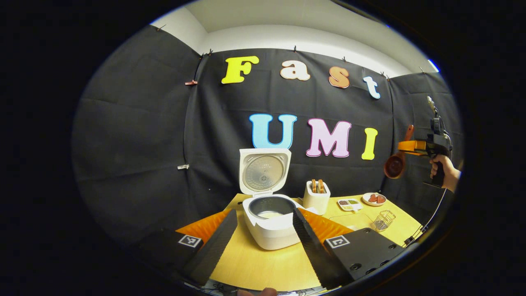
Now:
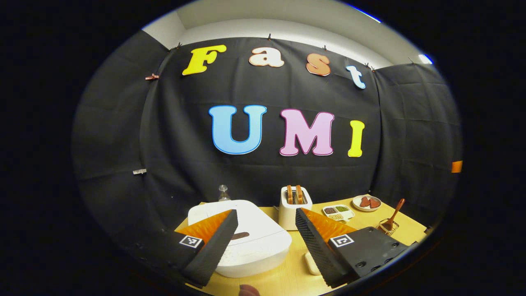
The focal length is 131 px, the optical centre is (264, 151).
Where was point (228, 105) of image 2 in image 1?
[265, 114]
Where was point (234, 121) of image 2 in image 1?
[270, 127]
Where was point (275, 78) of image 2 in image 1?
[303, 91]
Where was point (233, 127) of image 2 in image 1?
[269, 132]
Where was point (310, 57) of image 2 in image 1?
[332, 70]
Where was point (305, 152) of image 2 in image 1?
[327, 154]
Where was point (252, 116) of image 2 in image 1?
[285, 124]
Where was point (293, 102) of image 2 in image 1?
[318, 112]
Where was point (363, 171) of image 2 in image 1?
[374, 172]
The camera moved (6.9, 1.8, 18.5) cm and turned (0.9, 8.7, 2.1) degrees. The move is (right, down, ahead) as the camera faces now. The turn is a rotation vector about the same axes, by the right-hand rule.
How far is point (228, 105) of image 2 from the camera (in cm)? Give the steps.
Match in image 1: (265, 114)
Lens distortion: too large to triangulate
Depth by eye ≈ 69.4 cm
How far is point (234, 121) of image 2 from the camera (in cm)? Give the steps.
Match in image 1: (270, 127)
Lens distortion: too large to triangulate
Depth by eye ≈ 70.6 cm
